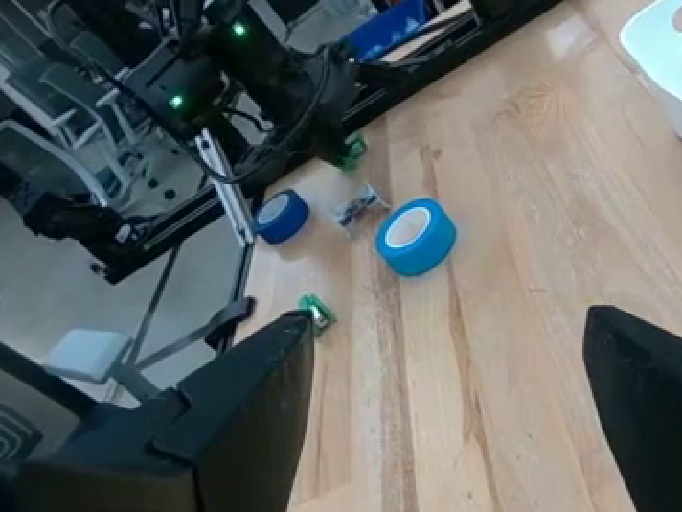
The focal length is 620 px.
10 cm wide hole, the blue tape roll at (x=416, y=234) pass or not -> Yep.
